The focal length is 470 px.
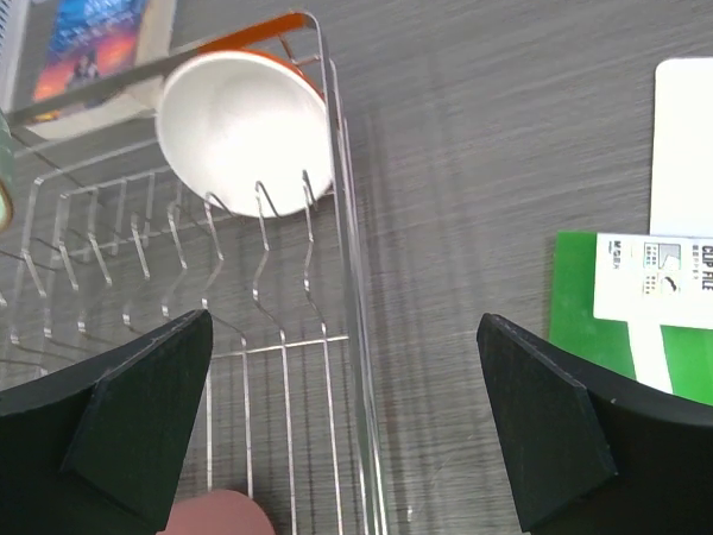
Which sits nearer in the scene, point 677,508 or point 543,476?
point 677,508

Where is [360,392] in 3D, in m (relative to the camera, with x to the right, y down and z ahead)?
(0.002, 0.057, 0.212)

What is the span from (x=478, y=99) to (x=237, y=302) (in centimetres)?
24.4

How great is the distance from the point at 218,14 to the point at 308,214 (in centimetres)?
27.7

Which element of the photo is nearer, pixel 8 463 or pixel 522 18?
pixel 8 463

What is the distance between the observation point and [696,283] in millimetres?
263

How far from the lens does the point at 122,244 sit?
0.419 m

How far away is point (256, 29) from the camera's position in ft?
0.963

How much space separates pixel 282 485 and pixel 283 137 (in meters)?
0.235

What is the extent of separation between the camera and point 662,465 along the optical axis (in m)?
0.062

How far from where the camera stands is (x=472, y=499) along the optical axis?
10.94 inches

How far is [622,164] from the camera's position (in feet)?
1.019

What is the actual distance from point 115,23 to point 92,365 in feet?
1.644

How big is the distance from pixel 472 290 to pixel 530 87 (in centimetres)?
16.1

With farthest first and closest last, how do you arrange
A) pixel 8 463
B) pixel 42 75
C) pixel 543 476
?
pixel 42 75 > pixel 543 476 > pixel 8 463

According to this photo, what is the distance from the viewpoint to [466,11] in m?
0.384

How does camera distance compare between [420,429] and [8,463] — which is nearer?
[8,463]

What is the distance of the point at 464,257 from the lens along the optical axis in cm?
32.3

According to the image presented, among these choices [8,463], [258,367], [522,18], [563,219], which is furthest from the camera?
[522,18]

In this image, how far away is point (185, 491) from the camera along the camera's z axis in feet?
1.085

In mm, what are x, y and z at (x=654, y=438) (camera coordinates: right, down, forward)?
(41, 23, 64)

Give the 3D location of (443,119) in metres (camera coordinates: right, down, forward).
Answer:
(0.067, -0.114, 0.360)

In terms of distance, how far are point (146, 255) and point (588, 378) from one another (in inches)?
15.43
